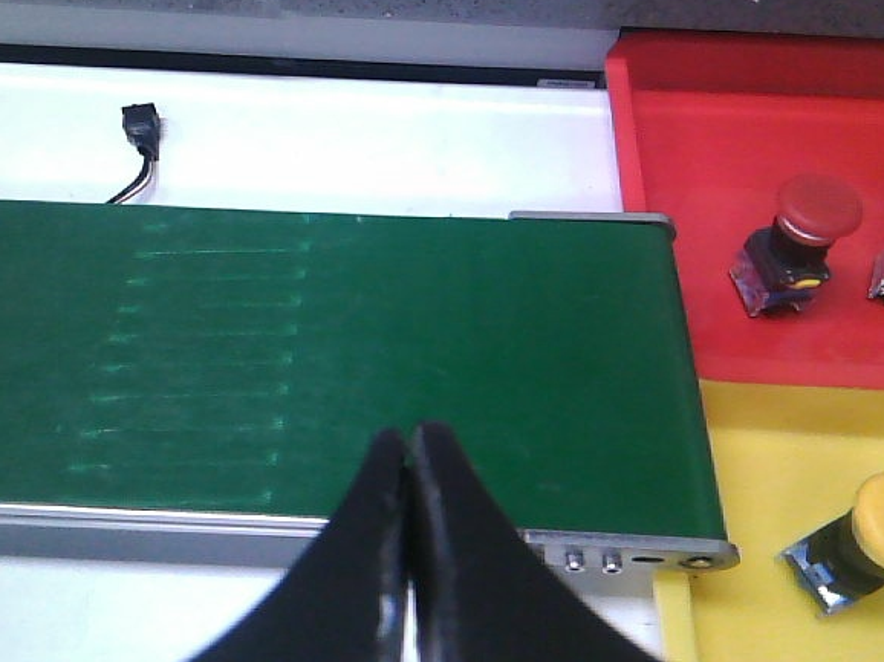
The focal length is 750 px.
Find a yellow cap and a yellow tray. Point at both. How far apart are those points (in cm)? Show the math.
Yellow cap: at (877, 515), depth ~ 27.3 cm
Yellow tray: at (796, 450), depth ~ 36.4 cm
Gap in the image plane ~ 1.8 cm
Depth gap = 36.4 - 27.3 = 9.1 cm
Straight-line distance = sqrt(gap in the image plane**2 + depth gap**2) = sqrt(1.8**2 + 9.1**2) = 9.3 cm
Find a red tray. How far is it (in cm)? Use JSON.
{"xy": [721, 115], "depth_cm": 49.2}
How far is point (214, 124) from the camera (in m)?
0.497
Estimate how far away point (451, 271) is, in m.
0.343
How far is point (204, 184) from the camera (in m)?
0.467
